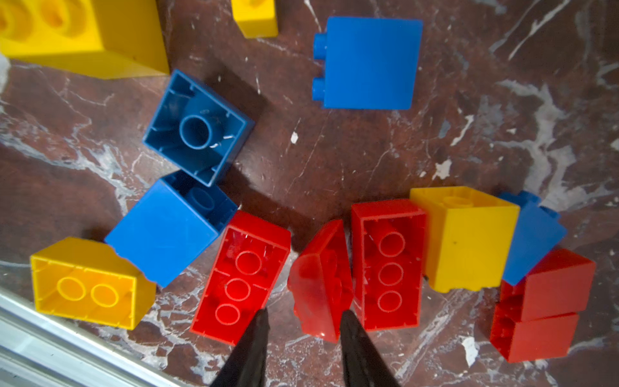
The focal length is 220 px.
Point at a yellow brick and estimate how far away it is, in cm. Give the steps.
Position in the image: (254, 15)
Opposite edges: (234, 19), (276, 19)
Size in pixels = 276 - 234 = 42 px
True size ≈ 1.6 cm
Distance = focal length × true size / size in pixels = 220 × 1.6 / 42 = 8.4 cm
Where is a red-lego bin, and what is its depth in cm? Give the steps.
Position in the image: (254, 249)
Opposite edges: (222, 341), (264, 220)
Size in pixels = √((264 - 222)² + (341 - 220)²) = 128 px
True size ≈ 6.6 cm
Distance = focal length × true size / size in pixels = 220 × 6.6 / 128 = 11.3 cm
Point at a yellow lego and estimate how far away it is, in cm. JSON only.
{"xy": [89, 285], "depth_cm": 10.9}
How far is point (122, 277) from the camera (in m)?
0.106
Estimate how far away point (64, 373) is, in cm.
15.1
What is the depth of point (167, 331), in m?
0.146
